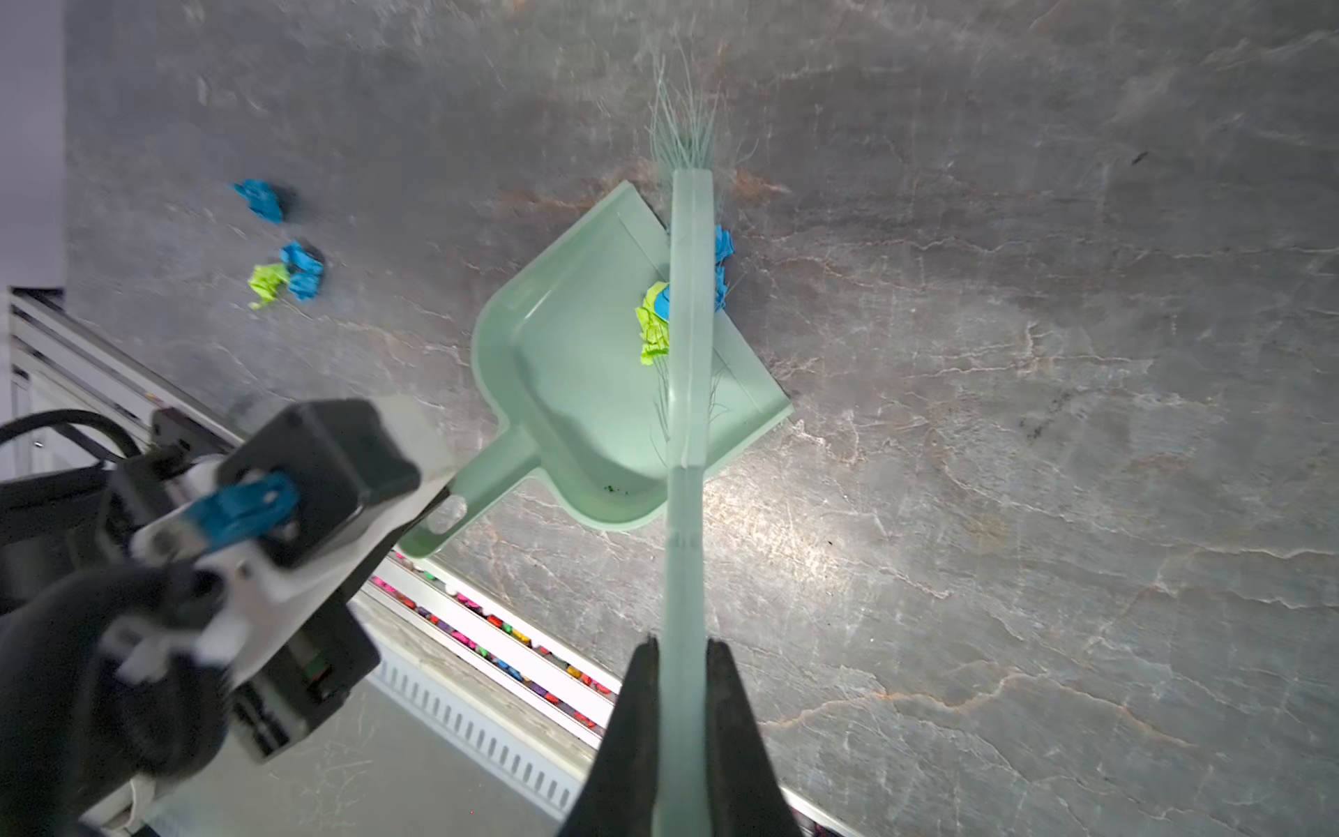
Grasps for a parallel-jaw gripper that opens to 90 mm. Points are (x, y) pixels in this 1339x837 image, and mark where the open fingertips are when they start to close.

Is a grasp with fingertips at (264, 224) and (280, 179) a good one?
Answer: Yes

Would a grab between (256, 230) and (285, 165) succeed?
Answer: Yes

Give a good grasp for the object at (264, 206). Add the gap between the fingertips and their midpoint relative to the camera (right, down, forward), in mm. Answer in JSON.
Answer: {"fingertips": [[259, 220], [279, 175]], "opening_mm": 37, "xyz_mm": [-293, -137, 335]}

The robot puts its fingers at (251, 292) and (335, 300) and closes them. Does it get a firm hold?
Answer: Yes

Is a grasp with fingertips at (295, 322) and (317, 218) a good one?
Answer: Yes

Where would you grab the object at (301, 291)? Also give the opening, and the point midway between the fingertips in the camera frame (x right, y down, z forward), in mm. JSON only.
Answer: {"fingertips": [[295, 222], [301, 315]], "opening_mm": 62, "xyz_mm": [-275, -90, 339]}

